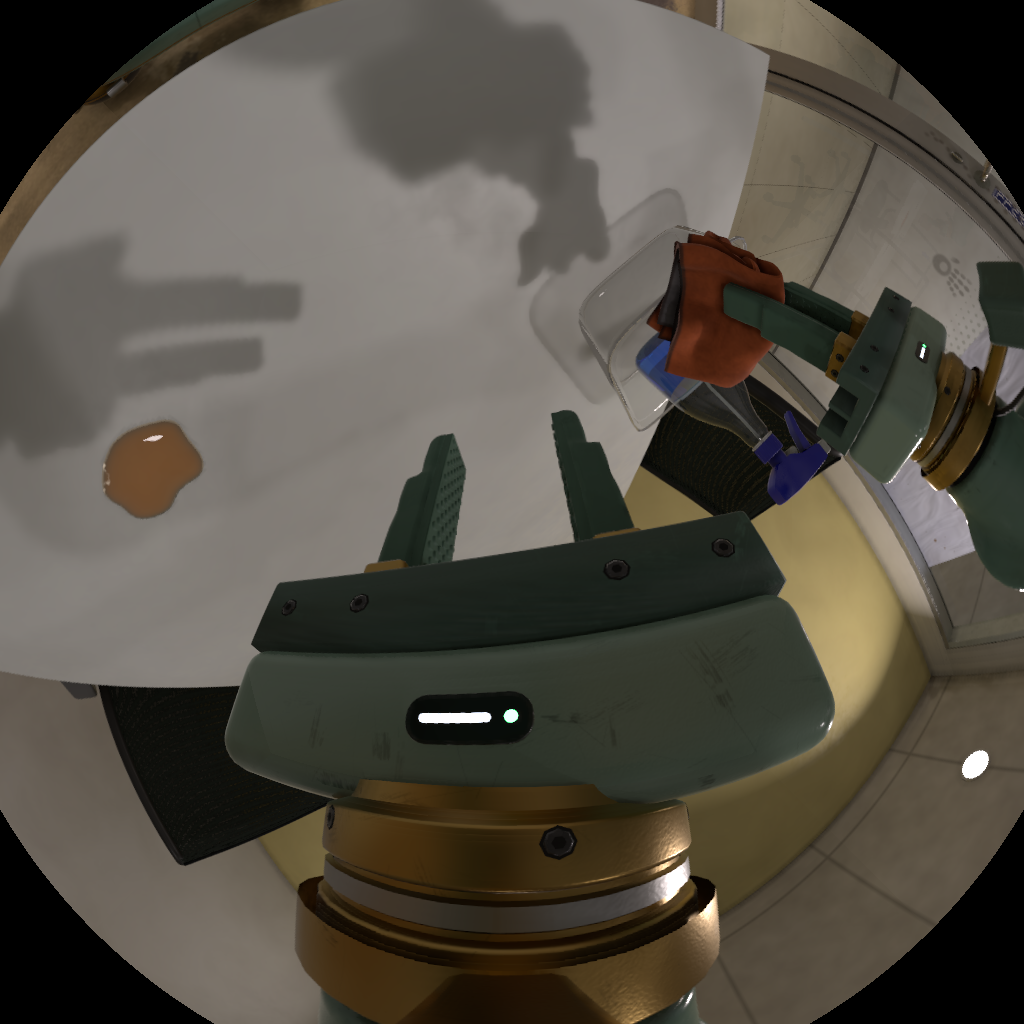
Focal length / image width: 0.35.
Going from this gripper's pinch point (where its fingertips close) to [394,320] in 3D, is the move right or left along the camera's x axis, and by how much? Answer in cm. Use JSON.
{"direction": "left", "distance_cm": 7.1}

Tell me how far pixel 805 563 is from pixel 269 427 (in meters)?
1.666

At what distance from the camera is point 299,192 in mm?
94

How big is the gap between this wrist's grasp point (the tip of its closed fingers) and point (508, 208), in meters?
0.156

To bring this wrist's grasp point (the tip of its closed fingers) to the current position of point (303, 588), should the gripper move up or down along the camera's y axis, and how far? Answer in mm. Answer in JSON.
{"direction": "down", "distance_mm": 48}

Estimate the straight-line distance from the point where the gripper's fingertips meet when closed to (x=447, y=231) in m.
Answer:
0.136

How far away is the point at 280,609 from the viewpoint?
0.069 meters

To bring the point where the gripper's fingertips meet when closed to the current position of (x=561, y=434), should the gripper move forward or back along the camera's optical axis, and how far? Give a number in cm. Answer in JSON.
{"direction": "back", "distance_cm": 2.5}

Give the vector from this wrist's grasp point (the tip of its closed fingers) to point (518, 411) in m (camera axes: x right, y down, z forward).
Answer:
(0.009, -0.075, 0.212)

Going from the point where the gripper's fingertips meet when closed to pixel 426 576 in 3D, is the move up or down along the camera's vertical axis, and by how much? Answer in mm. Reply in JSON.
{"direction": "down", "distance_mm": 42}

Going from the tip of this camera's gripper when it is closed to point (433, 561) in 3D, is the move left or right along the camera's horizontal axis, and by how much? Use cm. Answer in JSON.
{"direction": "left", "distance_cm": 2.0}

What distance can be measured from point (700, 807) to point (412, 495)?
4.973 feet

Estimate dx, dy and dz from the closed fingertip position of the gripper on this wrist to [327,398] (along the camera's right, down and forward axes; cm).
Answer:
(-12.1, -4.6, 5.9)

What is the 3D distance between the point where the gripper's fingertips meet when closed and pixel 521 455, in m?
0.301

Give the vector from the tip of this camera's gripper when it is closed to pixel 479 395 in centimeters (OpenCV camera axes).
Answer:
(-2.7, -7.4, 15.5)

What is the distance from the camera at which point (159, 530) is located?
0.175 meters

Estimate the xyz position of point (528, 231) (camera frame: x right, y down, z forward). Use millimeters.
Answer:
(11, -185, 185)

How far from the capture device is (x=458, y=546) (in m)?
0.574

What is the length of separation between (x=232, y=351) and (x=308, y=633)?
0.567 feet

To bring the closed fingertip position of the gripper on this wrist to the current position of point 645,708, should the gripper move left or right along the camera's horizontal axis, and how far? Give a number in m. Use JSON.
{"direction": "right", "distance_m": 0.020}
